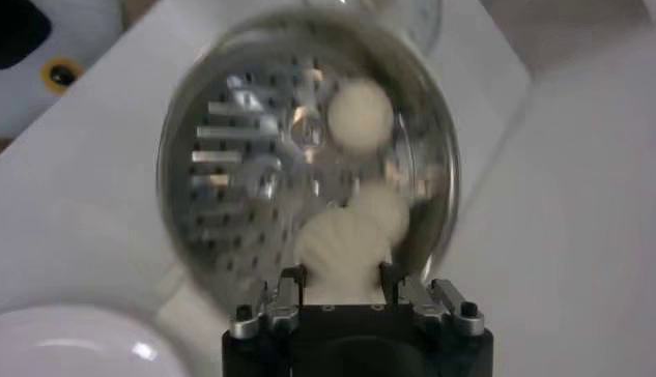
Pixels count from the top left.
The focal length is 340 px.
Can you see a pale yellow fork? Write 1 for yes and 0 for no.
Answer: 0
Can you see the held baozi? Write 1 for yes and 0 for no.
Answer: 1
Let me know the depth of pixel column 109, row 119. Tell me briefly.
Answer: Roughly 41.8 cm.
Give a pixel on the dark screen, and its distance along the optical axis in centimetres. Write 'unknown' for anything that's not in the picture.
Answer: unknown
